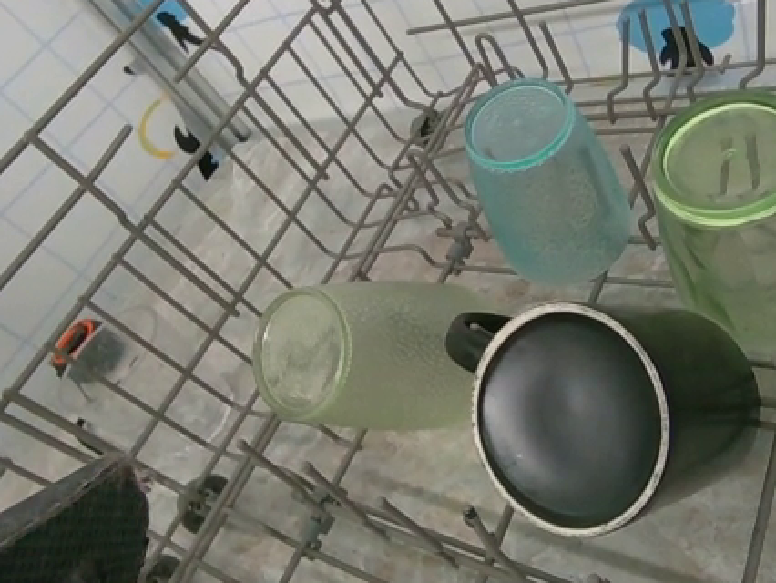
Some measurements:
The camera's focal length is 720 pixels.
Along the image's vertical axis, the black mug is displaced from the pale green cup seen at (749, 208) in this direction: down.
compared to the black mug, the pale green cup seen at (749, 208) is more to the right in this shot.
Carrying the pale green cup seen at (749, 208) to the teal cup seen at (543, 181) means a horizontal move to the left in the frame.
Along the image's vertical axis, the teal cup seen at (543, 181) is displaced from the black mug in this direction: up.
